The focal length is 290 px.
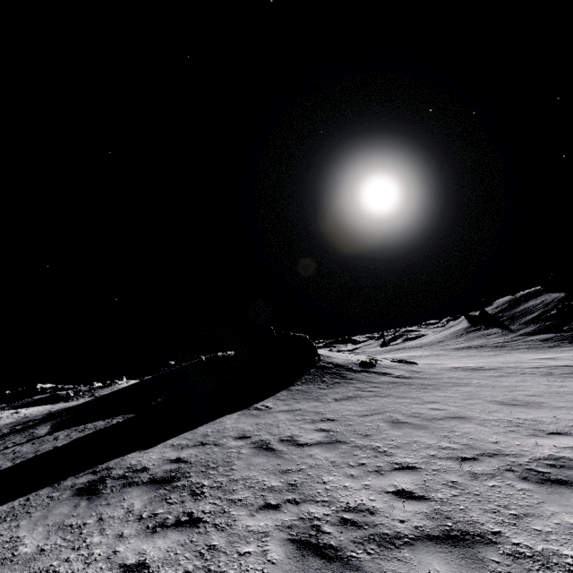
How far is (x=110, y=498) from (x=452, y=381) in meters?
15.1

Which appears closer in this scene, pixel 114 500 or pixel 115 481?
pixel 114 500

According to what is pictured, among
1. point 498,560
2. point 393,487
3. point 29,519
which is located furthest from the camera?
point 29,519

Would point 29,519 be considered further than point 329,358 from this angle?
No

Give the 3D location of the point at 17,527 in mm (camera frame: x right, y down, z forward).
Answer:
(-5132, 4602, 5465)

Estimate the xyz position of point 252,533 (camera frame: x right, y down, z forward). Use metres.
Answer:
(-0.51, 3.63, 4.21)

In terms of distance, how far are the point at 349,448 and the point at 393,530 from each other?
3.19 meters

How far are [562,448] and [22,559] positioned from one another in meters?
9.93

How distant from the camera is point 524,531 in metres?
3.68

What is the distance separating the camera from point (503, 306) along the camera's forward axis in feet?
203

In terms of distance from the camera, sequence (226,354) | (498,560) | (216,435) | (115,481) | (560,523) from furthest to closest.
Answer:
(226,354) → (216,435) → (115,481) → (560,523) → (498,560)

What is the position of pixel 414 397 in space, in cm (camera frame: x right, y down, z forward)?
(519, 453, 1165)

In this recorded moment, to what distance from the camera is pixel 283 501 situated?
499 cm

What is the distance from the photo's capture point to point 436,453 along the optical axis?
20.7 feet

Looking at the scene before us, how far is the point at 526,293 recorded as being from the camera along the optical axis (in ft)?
201

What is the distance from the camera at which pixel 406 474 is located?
5.53m

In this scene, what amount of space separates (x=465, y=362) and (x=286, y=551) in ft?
88.7

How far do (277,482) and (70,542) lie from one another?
3.55m

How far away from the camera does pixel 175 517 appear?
196 inches

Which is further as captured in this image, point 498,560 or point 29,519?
point 29,519

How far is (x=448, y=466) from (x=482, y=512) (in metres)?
1.57

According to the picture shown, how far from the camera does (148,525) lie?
4820 mm

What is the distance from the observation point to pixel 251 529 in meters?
4.30
